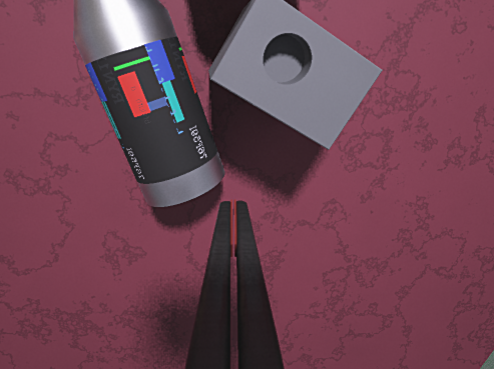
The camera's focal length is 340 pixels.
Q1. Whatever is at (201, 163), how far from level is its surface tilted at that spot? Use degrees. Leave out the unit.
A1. 40

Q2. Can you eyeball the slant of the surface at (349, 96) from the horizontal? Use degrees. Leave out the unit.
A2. 0

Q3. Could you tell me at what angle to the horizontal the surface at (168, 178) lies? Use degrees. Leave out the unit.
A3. 6

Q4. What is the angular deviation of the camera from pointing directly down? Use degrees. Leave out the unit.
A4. 23

